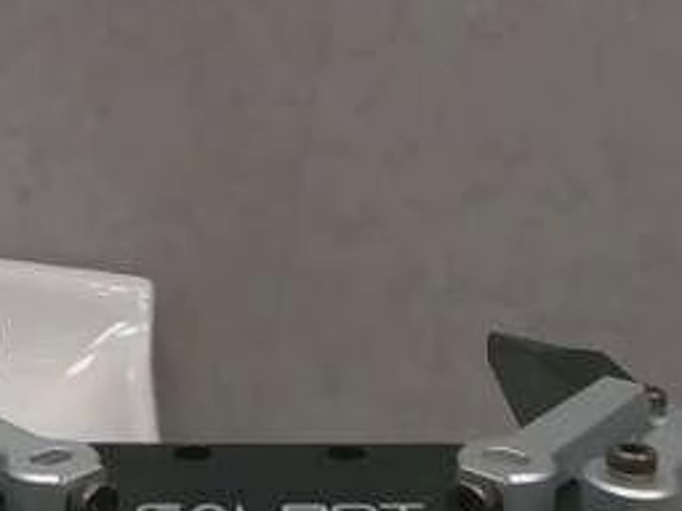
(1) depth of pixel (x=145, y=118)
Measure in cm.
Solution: 59 centimetres
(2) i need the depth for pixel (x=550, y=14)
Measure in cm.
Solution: 63 centimetres
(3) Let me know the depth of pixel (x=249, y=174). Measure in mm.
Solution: 614 millimetres
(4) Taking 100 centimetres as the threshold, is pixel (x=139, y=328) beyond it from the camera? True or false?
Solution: false
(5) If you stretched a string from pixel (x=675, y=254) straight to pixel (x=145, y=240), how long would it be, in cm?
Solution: 34 centimetres
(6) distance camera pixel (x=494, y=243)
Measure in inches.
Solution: 26 inches
